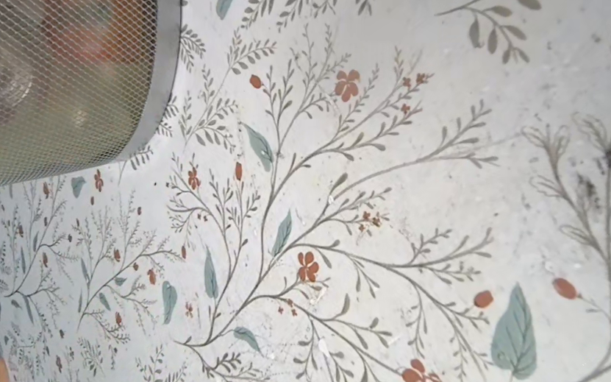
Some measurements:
in the picture how much farther away the small tan tape roll at (0, 377) is than the point at (543, 124)
(Unit: centimetres) -> 55.0 centimeters.
What is the distance between the camera and the point at (119, 255)? (Unit: centimetres) -> 41.1 centimeters.
How far is the point at (42, 188) from me, looking through this camera? (Unit: centimetres) -> 51.6 centimeters.
